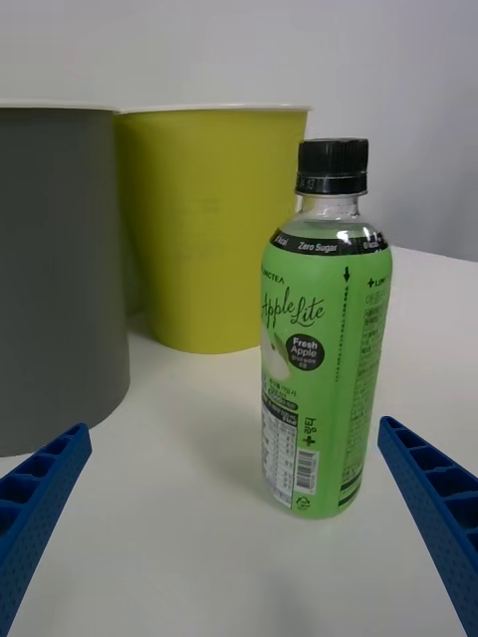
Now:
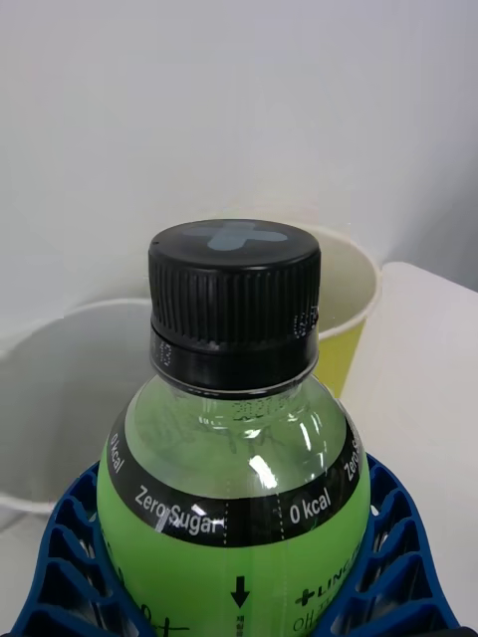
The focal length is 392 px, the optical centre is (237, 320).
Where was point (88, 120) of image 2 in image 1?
out of view
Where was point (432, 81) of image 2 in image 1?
[367, 36]
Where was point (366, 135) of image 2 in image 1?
[307, 64]
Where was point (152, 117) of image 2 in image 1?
out of view
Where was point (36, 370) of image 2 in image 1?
out of view
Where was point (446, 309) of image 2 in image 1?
[408, 261]
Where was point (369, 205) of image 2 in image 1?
hidden
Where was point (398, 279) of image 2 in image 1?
hidden
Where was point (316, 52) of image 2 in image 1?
out of view
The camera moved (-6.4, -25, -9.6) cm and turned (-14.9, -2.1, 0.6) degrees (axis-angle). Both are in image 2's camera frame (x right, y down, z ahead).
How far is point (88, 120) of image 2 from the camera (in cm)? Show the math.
In image 1: out of view, so can't triangulate
Depth by eye ≈ 31.6 cm
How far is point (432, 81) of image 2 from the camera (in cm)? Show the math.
In image 1: (367, 36)
Lens distortion: small
Without the rotation = (367, 36) rotated by (14.9, 2.1, -0.6) degrees = (419, -170)
Disparity in y = -170 − 81 = -251 px
Pixels from centre = -170 − 320 = -490 px
Depth = (focal length × move down − pixels from centre × move ahead) ÷ disparity = (392 × (-25) − (-490) × (-9.6)) ÷ (-251) = (-9800 − 4704) ÷ (-251) = -14504 ÷ (-251) = 57.8 cm
